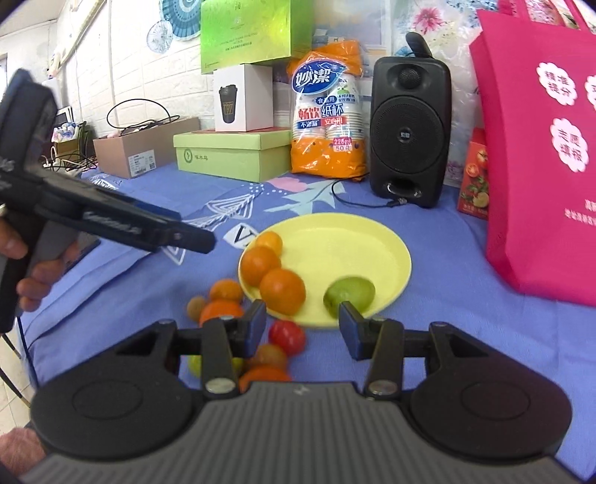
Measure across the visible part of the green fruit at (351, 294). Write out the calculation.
True size: about 4.5 cm
Edges: (323, 300), (375, 290)
Apparent size = sqrt((375 - 323)^2 + (300 - 290)^2) = 53 px
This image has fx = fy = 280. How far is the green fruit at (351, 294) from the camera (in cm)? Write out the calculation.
Distance = focal length * true size / apparent size = 280 * 4.5 / 53 = 23.8 cm
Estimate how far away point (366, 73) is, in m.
0.453
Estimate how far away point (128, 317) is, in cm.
23.5
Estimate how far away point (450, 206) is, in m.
0.392
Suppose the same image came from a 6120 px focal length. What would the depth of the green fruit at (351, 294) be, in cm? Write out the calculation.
Distance = focal length * true size / apparent size = 6120 * 4.5 / 53 = 519.6 cm
